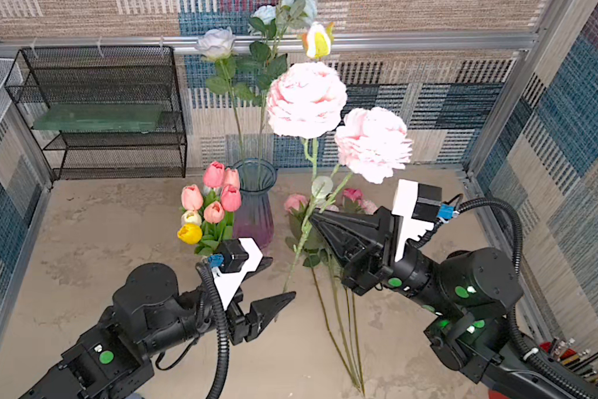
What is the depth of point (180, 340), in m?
0.55
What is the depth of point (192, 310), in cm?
55.0
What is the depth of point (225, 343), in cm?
38.5
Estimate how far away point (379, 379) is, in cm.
87.7
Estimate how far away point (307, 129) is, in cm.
42.3
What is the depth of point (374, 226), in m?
0.53
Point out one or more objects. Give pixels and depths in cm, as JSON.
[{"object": "black wire mesh shelf", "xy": [92, 110], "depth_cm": 107.7}, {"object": "green tray on shelf", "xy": [77, 117], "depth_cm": 99.4}]
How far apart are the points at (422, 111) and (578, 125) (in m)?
0.34
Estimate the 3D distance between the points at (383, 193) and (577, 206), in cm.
42.6
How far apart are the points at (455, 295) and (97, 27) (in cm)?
85.3
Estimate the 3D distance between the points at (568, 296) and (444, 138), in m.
0.49
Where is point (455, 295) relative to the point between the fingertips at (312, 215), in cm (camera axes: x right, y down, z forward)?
15.1, 8.8, -5.1
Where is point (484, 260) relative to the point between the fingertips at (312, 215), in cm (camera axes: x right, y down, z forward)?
17.2, 4.7, -7.1
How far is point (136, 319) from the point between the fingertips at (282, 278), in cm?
22.4
